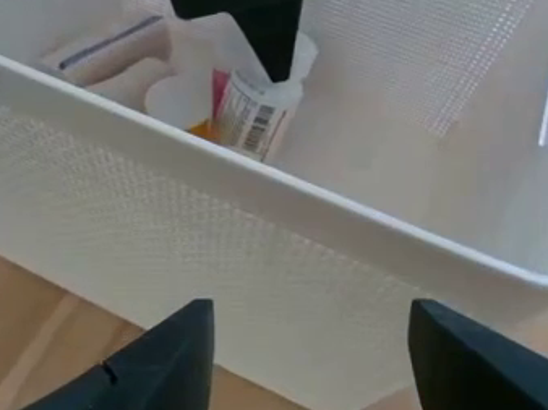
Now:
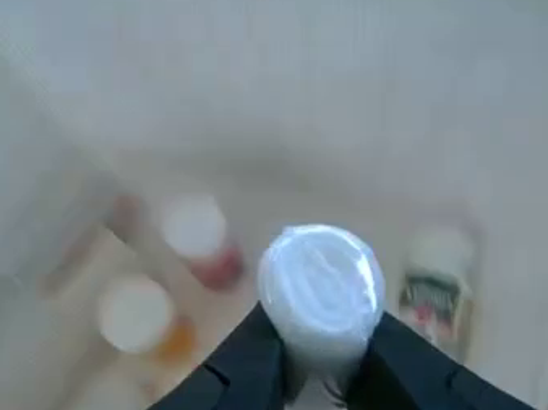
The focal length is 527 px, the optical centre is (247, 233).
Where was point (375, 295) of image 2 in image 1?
moved
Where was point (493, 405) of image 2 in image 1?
on the gripper
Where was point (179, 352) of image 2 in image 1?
hidden
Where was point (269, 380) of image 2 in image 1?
on the gripper
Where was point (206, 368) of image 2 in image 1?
on the gripper
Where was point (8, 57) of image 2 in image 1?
out of view
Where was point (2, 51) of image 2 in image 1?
out of view
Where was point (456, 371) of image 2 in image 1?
on the gripper
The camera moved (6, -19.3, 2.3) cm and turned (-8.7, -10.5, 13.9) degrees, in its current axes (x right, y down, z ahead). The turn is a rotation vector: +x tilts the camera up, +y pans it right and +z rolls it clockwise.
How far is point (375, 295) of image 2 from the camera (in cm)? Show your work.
In image 1: it moved, so can't triangulate
Estimated depth ≈ 8.9 cm
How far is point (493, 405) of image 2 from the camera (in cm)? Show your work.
In image 1: it moves with the camera, so can't triangulate
Estimated depth ≈ 6.1 cm
